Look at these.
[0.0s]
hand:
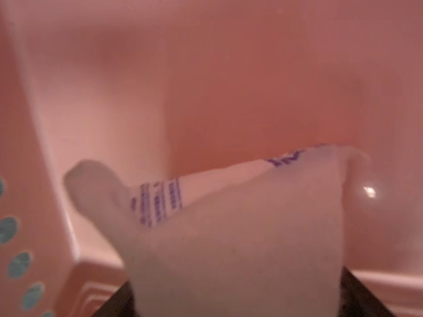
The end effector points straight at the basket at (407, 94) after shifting 5.4cm right and 7.1cm up.
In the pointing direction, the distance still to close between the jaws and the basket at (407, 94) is 1.1cm.
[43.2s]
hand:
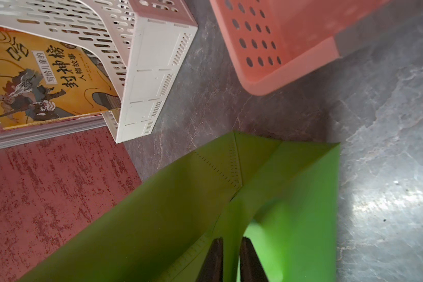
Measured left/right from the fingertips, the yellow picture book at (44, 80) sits 29.5cm left.
